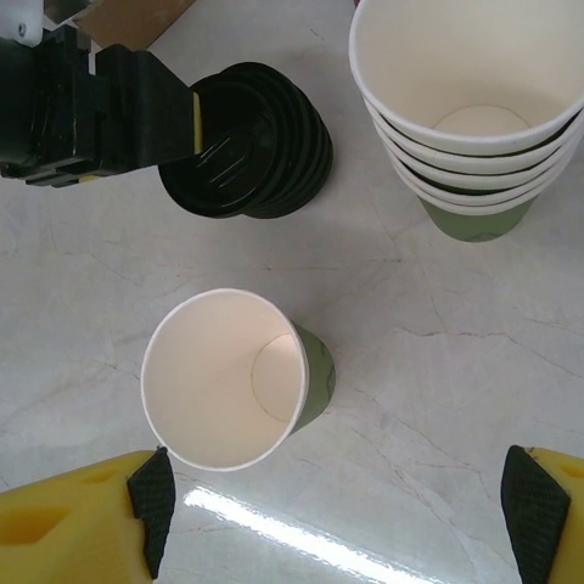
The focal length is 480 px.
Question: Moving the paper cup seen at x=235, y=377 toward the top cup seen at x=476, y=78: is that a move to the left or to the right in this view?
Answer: right

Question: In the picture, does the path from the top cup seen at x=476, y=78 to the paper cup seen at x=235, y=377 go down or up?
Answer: down

